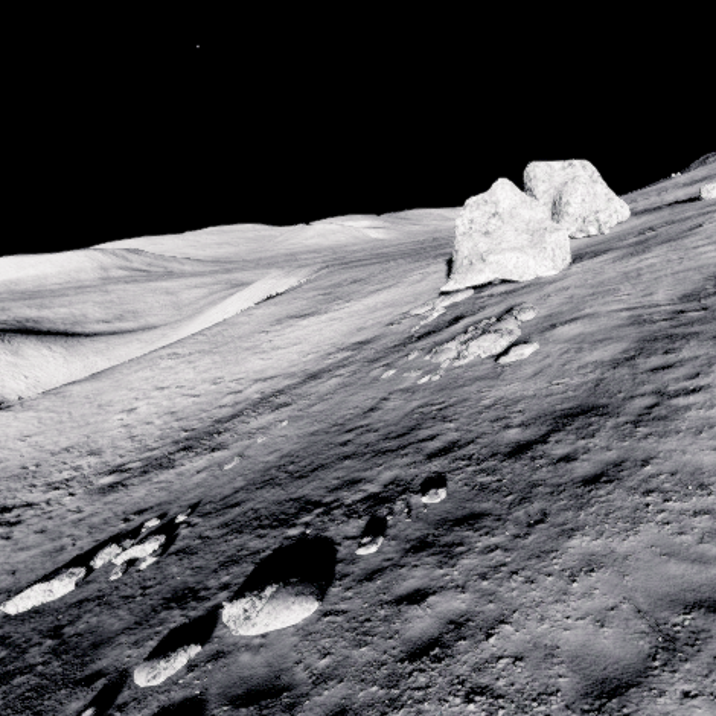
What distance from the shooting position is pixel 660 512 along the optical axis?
22.7ft

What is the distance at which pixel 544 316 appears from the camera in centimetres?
1907

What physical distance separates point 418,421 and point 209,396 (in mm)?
21480

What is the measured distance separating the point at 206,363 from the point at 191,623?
32.9 m

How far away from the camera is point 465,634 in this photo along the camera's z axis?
245 inches

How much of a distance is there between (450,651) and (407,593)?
1.46m

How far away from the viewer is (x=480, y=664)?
5.64 meters

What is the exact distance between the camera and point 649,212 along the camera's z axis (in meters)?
37.6

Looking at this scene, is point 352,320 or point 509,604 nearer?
point 509,604

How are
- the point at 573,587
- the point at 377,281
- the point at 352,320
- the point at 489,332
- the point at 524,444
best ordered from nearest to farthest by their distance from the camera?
the point at 573,587 → the point at 524,444 → the point at 489,332 → the point at 352,320 → the point at 377,281

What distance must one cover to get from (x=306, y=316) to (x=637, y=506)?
37778 mm

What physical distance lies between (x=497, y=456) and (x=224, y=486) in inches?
386

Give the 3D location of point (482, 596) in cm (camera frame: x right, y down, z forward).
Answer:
(175, 332, 674)

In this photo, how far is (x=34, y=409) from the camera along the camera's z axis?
41.1 meters

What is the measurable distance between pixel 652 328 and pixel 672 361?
2747mm

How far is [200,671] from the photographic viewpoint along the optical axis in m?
7.80

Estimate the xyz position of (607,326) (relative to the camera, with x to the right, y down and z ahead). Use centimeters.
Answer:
(805, -101, 1519)

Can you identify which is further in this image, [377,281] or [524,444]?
[377,281]

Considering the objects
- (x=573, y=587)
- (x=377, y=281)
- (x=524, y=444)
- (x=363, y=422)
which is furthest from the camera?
(x=377, y=281)

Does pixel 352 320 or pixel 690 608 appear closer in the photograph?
pixel 690 608

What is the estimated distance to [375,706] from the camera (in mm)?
5775

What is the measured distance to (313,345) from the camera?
34.4 meters

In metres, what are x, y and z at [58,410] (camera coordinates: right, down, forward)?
(-23.14, 4.06, 39.60)
